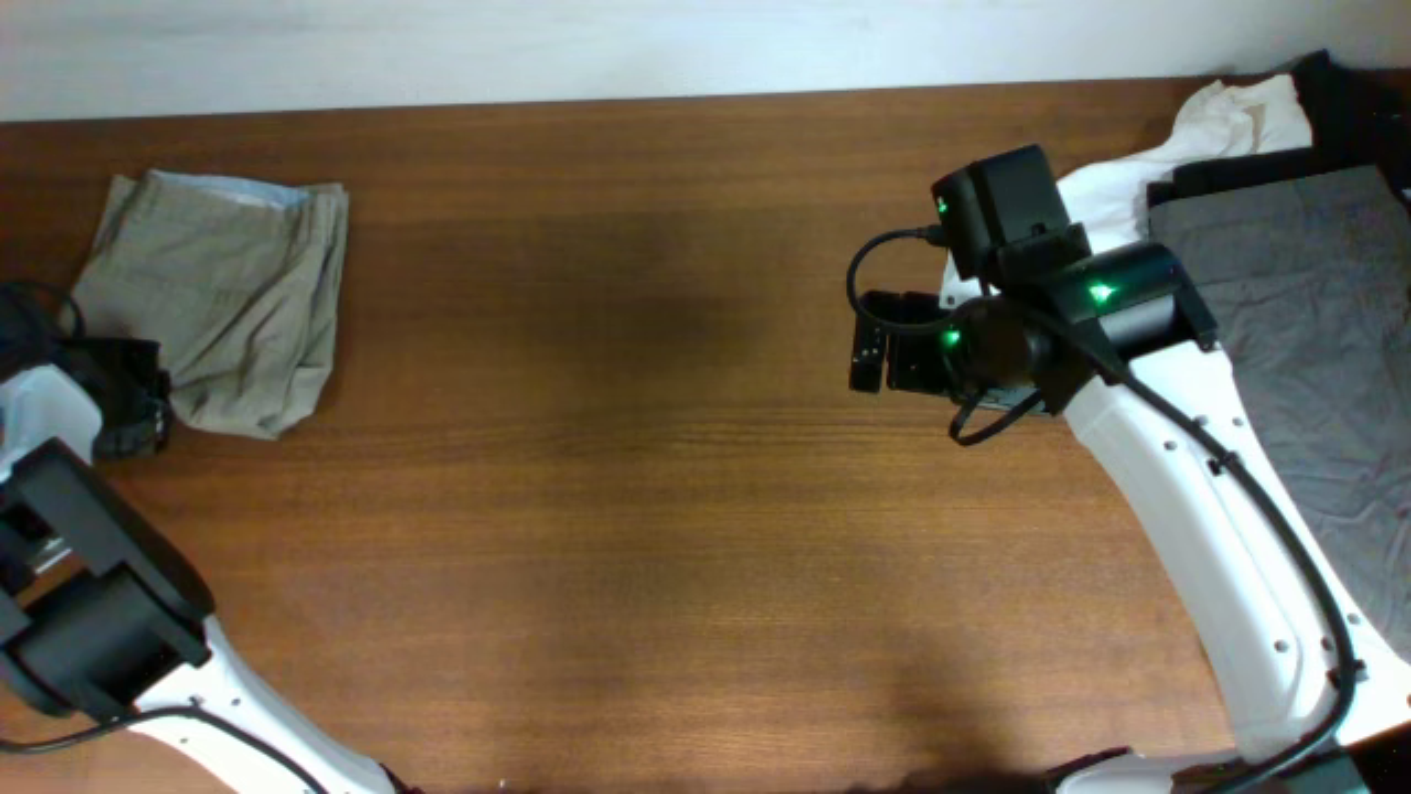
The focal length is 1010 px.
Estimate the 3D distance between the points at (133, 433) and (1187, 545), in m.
0.829
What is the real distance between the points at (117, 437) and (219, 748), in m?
0.402
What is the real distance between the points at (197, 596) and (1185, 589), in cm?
51.1
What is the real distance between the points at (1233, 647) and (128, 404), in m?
0.813
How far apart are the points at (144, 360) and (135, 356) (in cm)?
0.8
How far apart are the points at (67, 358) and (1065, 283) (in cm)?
66.5
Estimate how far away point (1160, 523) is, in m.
0.463
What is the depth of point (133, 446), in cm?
87.3
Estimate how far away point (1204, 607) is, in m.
0.448
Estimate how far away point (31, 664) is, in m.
0.518
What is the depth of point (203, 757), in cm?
58.4
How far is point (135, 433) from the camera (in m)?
0.873
